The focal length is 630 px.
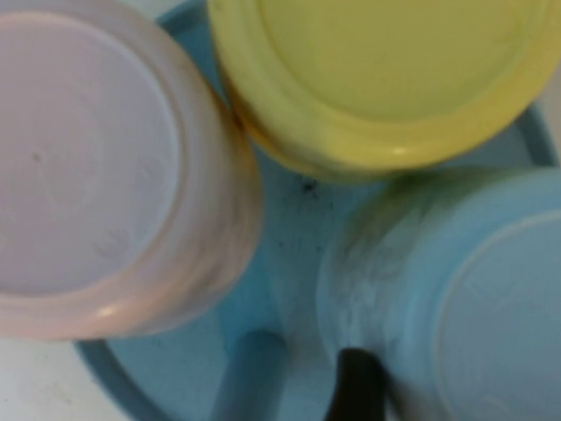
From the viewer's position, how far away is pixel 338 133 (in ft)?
0.373

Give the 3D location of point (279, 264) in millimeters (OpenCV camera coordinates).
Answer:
(0, 21, 247)

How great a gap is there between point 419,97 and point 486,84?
12 millimetres

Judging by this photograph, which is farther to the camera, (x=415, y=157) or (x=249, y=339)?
(x=249, y=339)

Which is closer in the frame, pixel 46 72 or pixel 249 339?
pixel 46 72

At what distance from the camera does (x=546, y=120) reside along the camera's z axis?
9.34 inches

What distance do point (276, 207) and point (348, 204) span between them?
2.8 cm

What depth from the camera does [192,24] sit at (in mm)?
241

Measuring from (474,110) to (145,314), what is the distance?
0.067 meters

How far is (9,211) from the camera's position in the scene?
0.338 ft

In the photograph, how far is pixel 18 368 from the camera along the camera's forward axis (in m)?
0.260

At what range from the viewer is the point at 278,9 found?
0.111 m

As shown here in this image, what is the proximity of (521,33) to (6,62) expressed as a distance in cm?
8.5

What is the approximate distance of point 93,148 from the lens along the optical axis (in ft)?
0.337

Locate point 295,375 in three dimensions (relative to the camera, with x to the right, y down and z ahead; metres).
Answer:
(0.006, 0.065, 0.248)

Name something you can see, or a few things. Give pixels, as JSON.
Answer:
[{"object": "cup", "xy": [511, 309]}]

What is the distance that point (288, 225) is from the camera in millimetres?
247
